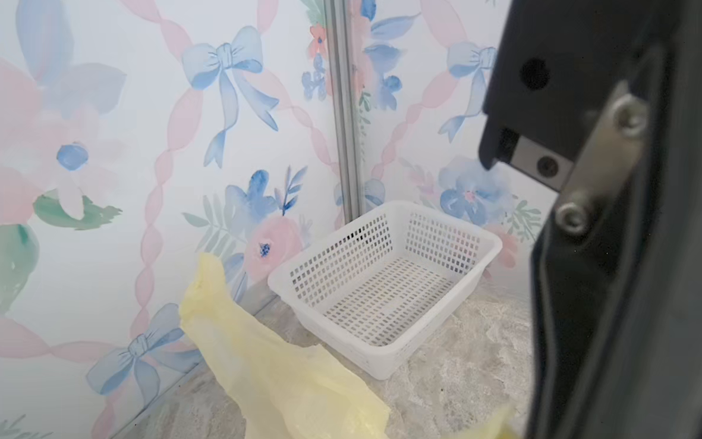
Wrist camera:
> what is distance of pixel [65, 33] to the camera
Answer in centimetres. Leave out the unit.
47.5
> Please determine whether pixel [60, 216] is closer to the camera than pixel [150, 226].
Yes
> For my depth test, please say which of pixel [93, 240] and pixel [183, 230] is the farther object.
pixel [183, 230]
> Estimate the distance from the camera to pixel [490, 352]. Answer in centimetres. Leave out the unit.
60.8
> Could you estimate how far pixel [170, 435] is from the camera, in centimetres? Leave out the unit.
54.7
> Estimate how far pixel [150, 226] lies from pixel [65, 33] in the physical scene. Answer in centimetres. Leave out the unit.
22.1
> Give an estimate of the distance between pixel [60, 216] and pixel [490, 352]. Answer in centimetres. Leave out the unit.
60.0
